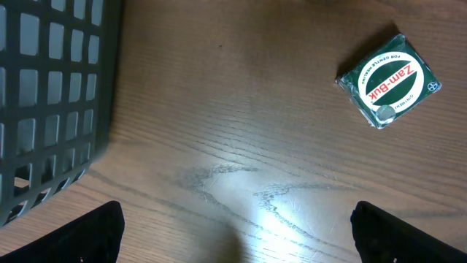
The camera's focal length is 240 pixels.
Which gripper-frame move puts the fingers right at the green round-label Zam-Buk tin seen at (391,81)? Answer: right 14.4cm; up 1.9cm; forward 14.3cm
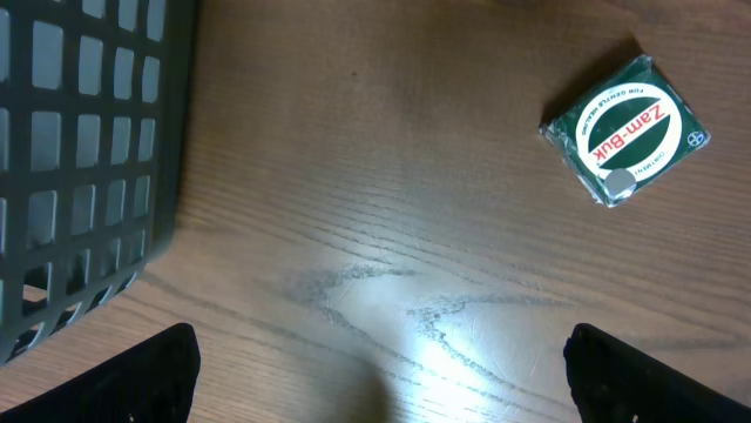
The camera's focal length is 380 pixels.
Which gripper-frame move puts the fingers right at the green round-label Zam-Buk tin seen at (629,131)? Answer: right 14.4cm; up 1.9cm; forward 14.3cm
